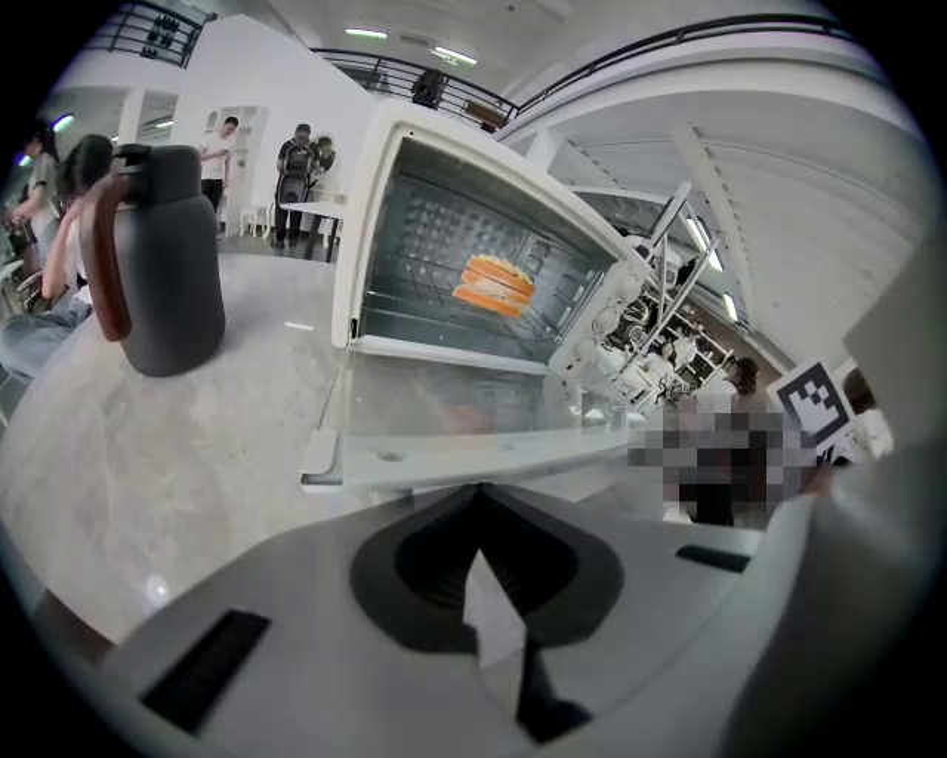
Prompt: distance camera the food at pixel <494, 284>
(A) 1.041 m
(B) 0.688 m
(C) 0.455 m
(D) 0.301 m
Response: (D)

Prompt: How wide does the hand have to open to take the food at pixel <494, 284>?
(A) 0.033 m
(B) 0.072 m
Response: (B)

